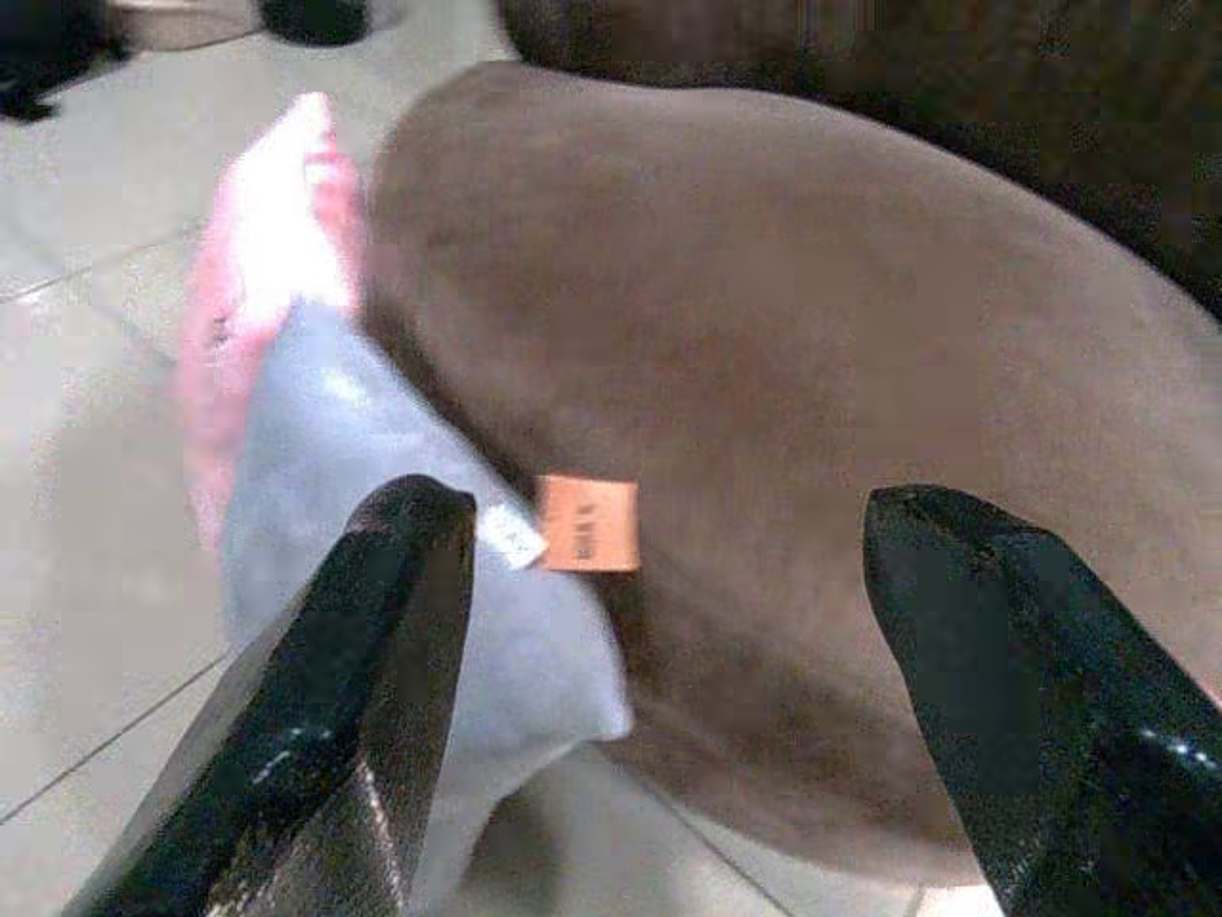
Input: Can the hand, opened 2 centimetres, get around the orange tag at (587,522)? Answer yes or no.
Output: No.
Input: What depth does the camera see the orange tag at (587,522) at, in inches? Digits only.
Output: 14
